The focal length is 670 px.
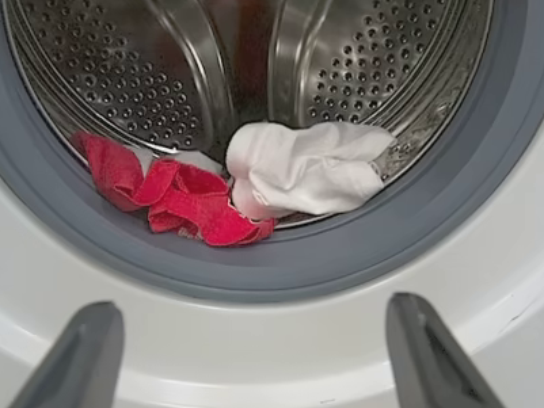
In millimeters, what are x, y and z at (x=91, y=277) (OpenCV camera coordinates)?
(-105, 43, 385)

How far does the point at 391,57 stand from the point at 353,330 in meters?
0.331

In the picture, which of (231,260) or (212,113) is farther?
(212,113)

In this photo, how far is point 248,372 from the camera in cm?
42.7

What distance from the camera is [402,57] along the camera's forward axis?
25.81 inches

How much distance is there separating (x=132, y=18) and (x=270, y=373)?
352 mm

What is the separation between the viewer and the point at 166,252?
0.386 metres

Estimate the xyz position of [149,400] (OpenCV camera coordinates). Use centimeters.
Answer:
(-7.6, 12.3, 41.1)

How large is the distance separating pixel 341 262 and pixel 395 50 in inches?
12.88

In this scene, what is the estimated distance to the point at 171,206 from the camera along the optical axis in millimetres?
408

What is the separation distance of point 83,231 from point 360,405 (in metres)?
0.208

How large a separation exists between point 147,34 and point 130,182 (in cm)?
25.6

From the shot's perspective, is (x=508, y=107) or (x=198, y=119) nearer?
(x=508, y=107)

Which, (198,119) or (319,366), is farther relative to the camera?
(198,119)

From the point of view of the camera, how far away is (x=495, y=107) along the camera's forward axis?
36.1 centimetres

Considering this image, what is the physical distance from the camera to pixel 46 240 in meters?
0.370

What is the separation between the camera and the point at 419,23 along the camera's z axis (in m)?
0.638

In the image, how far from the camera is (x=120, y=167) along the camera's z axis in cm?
40.6

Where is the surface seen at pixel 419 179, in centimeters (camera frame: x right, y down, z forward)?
(9.2, -1.4, 41.0)

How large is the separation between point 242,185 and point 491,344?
0.624 feet

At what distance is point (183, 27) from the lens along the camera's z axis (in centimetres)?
61.8
